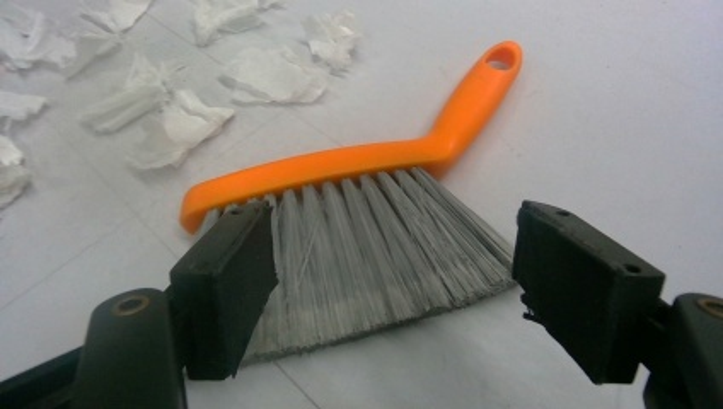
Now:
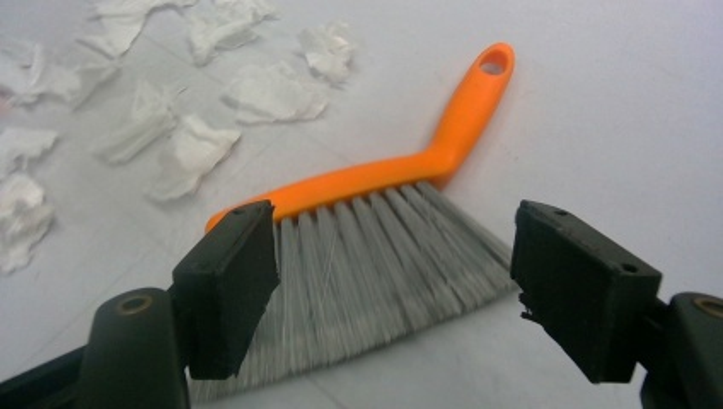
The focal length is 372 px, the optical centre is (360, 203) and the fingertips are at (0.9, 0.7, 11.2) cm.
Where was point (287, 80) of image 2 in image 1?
[287, 64]
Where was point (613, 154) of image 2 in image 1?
[620, 158]
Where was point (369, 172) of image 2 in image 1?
[362, 154]
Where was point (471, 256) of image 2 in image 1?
[464, 246]
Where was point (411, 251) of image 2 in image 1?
[400, 236]
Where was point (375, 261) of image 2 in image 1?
[361, 244]
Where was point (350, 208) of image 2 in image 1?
[338, 189]
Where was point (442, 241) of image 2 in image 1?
[434, 228]
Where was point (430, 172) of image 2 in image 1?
[428, 158]
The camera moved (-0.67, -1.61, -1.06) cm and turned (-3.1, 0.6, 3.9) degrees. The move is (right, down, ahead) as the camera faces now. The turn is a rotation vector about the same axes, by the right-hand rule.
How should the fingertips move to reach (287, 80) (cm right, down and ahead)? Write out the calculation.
Match in image 1: (287, 64)
Lens distortion: small
Without the rotation = (287, 64) rotated by (3.1, -0.6, -3.9) degrees = (271, 46)
Disparity in y = 46 − 80 = -34 px
Pixels from centre = 46 − 203 = -157 px
Depth = (focal length × move down − pixels from centre × move ahead) ÷ disparity = (372 × (-1.61) − (-157) × (-1.06)) ÷ (-34) = (-598.92 − 166.42) ÷ (-34) = -765.34 ÷ (-34) = 22.5 cm
Right of the camera = (x − centre x) × depth ÷ focal length = (287 − 360) × 22.5 ÷ 372 = -4.4 cm
Down from the camera = (y − centre y) × depth ÷ focal length = (80 − 203) × 22.5 ÷ 372 = -7.4 cm
From the fingertips = (right, down, depth) − fingertips = (-4.4, -7.4, 22.5) − (0.9, 0.7, 11.2) = (-5.3, -8.1, 11.3) cm
Between the fingers? no
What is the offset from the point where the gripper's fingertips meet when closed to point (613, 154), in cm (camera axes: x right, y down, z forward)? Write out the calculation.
Match in image 1: (620, 158)
Lens distortion: small
Without the rotation = (620, 158) rotated by (3.1, -0.6, -3.9) degrees = (612, 120)
Disparity in y = 120 − 154 = -34 px
Pixels from centre = 120 − 203 = -83 px
Depth = (focal length × move down − pixels from centre × move ahead) ÷ disparity = (372 × (-1.61) − (-83) × (-1.06)) ÷ (-34) = (-598.92 − 87.98) ÷ (-34) = -686.9 ÷ (-34) = 20.2 cm
Right of the camera = (x − centre x) × depth ÷ focal length = (613 − 360) × 20.2 ÷ 372 = 13.7 cm
Down from the camera = (y − centre y) × depth ÷ focal length = (154 − 203) × 20.2 ÷ 372 = -2.7 cm
From the fingertips = (right, down, depth) − fingertips = (13.7, -2.7, 20.2) − (0.9, 0.7, 11.2) = (12.8, -3.4, 9.0) cm
Between the fingers? no
